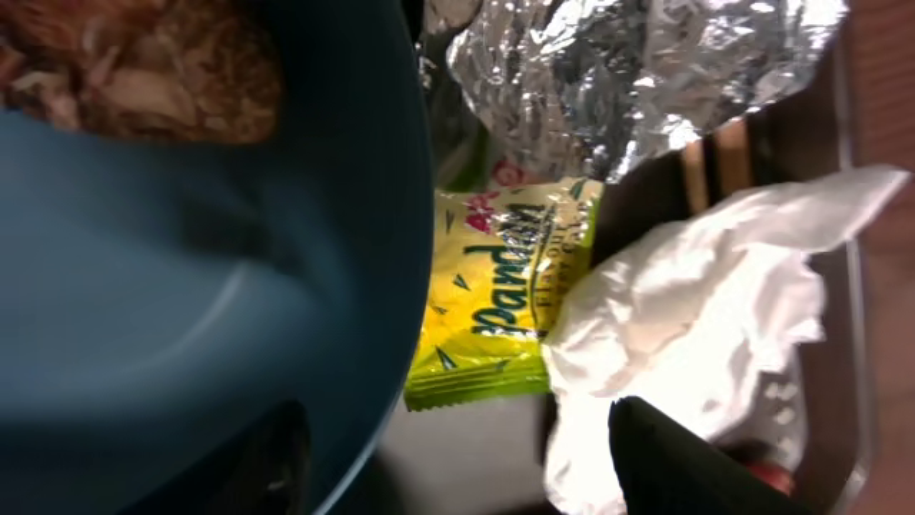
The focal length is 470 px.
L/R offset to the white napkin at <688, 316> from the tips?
About 2.4 in to the right, I think.
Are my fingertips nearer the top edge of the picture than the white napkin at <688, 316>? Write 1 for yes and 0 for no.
0.
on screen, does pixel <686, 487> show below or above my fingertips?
Pixel <686, 487> appears below the fingertips in the picture.
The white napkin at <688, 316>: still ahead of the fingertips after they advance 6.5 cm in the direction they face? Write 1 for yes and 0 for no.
0
